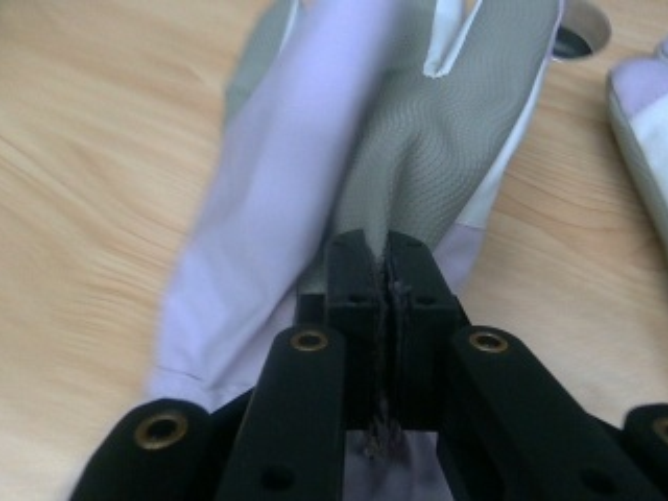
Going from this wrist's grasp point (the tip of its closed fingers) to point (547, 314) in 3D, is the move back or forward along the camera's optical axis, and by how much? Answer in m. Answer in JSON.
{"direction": "forward", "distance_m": 0.045}

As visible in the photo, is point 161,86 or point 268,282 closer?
point 268,282

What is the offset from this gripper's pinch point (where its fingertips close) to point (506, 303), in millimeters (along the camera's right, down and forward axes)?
(53, 12, 47)

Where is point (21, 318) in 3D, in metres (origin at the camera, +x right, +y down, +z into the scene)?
(-0.114, 0.025, 0.162)

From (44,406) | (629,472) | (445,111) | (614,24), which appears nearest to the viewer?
(629,472)

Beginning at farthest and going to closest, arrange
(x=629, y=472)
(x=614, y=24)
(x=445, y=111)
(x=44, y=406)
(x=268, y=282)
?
(x=614, y=24) > (x=44, y=406) > (x=445, y=111) > (x=268, y=282) > (x=629, y=472)

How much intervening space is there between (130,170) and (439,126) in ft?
0.444

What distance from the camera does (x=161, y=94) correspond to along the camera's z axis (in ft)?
0.685

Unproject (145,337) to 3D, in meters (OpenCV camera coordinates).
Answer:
(-0.066, 0.030, 0.158)

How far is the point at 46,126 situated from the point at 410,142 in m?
0.179

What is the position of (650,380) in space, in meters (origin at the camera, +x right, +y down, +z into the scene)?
(0.101, 0.042, 0.146)

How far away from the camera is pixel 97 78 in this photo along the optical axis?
215mm

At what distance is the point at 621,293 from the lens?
0.524 feet

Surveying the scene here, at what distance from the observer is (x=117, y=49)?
0.224 meters

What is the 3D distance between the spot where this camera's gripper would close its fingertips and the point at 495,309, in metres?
0.069

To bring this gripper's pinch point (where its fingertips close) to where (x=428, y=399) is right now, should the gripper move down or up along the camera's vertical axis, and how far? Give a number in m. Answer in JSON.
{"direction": "down", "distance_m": 0.019}

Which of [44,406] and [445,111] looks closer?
[445,111]

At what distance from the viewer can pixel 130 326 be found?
0.160 m

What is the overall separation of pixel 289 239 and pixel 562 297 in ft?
0.363

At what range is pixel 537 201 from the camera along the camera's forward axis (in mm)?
177

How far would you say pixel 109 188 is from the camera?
18.6 centimetres

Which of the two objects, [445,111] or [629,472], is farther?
[445,111]

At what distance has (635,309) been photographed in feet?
0.514

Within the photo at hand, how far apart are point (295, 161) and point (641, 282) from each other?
0.136 meters

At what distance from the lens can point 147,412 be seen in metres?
0.058

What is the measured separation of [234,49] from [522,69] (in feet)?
0.473

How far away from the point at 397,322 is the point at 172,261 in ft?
0.384
